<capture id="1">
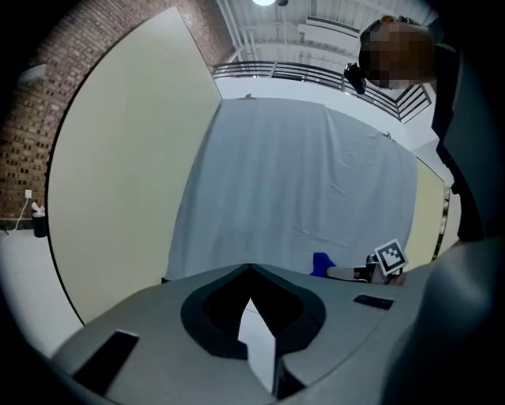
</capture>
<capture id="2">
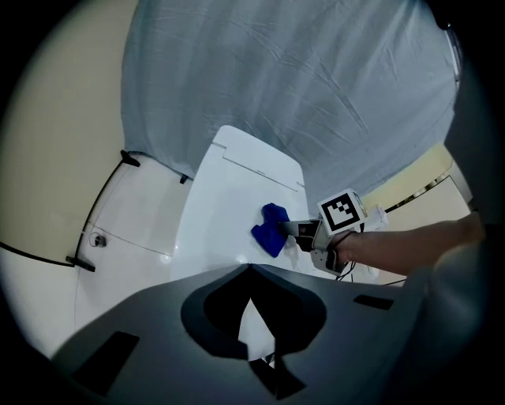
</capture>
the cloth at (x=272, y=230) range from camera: 291 mm
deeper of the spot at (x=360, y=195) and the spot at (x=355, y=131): The spot at (x=360, y=195)
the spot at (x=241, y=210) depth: 297 mm
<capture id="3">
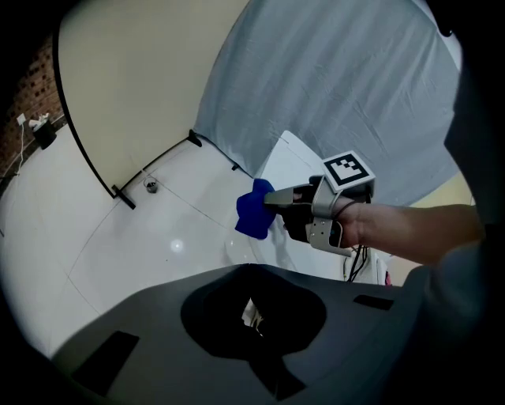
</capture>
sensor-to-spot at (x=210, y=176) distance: 814 mm
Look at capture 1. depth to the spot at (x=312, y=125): 685 mm
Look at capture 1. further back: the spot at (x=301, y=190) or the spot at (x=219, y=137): The spot at (x=219, y=137)
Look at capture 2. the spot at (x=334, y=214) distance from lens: 184 mm
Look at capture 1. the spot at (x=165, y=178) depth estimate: 665 mm
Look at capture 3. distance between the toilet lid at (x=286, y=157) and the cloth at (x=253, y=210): 308 mm
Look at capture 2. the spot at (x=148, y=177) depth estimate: 617 mm
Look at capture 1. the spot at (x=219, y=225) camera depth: 783 mm
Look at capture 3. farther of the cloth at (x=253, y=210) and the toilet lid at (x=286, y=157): The toilet lid
